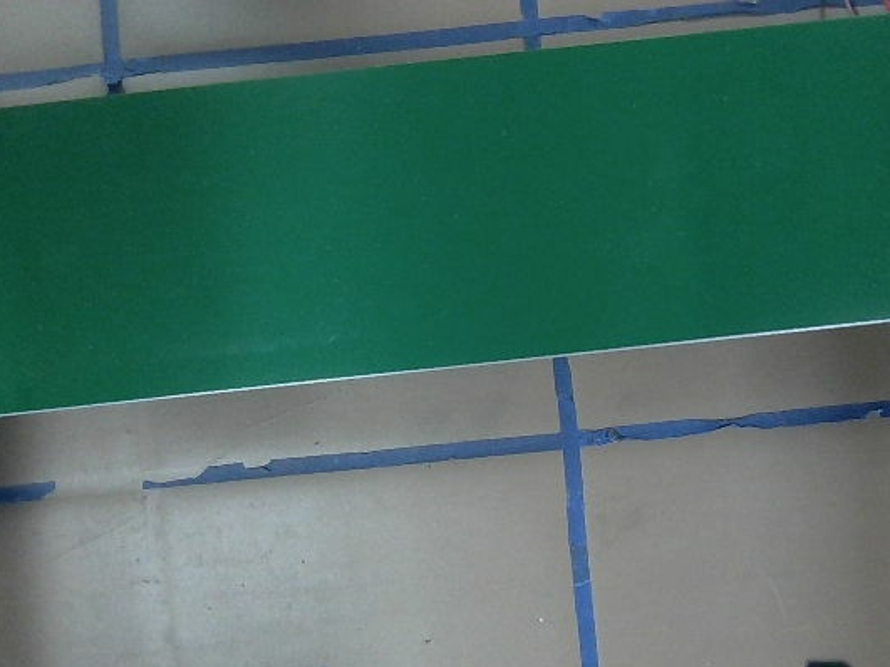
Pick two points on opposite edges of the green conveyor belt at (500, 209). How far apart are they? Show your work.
Real size: about 14.8 cm
Opposite edges: (484, 57), (516, 357)
Size in the image = sqrt((516 - 484)^2 + (357 - 57)^2) = 302 px
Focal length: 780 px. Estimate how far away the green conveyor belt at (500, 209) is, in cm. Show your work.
Depth = focal length * real size / size in the image = 780 * 14.8 / 302 = 38.2 cm
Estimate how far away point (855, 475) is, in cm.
45.6
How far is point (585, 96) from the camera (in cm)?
38.2
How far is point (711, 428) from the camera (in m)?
0.455
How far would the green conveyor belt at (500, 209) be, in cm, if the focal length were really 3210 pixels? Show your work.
Depth = focal length * real size / size in the image = 3210 * 14.8 / 302 = 157.3 cm
